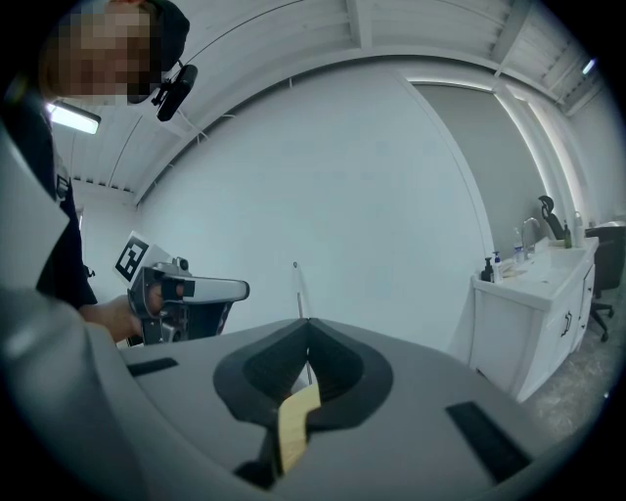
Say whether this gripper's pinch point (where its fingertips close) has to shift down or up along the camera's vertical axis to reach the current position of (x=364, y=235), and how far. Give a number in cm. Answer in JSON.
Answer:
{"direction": "up", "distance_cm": 12.7}

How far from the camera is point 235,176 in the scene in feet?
3.349

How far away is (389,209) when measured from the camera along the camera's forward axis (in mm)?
724

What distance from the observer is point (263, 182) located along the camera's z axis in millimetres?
942

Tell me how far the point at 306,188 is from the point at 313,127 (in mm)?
472

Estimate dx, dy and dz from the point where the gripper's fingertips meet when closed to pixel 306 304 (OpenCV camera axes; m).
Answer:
(-0.025, 0.275, 0.733)

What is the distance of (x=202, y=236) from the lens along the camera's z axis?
1109mm

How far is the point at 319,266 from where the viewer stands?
2.708 ft

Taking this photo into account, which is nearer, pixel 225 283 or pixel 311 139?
pixel 225 283

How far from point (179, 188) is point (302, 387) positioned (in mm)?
2264

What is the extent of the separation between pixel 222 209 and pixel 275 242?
56.5 centimetres

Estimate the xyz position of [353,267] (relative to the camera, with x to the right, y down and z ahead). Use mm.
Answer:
(224, 99, 774)

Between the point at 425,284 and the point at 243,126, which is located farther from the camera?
the point at 243,126

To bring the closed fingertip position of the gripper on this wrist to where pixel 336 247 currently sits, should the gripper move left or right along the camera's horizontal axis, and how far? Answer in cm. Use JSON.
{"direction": "right", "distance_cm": 14.4}

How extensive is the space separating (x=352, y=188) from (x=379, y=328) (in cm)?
79.8

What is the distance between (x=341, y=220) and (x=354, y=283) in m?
0.349

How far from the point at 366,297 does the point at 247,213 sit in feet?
3.042

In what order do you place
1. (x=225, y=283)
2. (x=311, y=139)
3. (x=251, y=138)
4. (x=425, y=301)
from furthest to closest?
(x=251, y=138) > (x=311, y=139) > (x=425, y=301) > (x=225, y=283)

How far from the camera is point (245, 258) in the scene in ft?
3.184

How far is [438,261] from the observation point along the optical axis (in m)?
0.647

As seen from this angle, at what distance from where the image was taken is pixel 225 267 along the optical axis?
1.024 m

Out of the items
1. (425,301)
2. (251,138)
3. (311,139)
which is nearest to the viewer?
(425,301)

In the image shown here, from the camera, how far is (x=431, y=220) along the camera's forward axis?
65.9cm

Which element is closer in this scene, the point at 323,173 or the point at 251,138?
the point at 323,173

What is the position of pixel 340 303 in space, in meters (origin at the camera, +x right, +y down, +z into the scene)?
(0.161, 0.305, 0.788)

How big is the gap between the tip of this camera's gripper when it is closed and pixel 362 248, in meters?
0.714

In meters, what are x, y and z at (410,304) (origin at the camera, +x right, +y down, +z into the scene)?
(0.530, 0.300, 0.684)
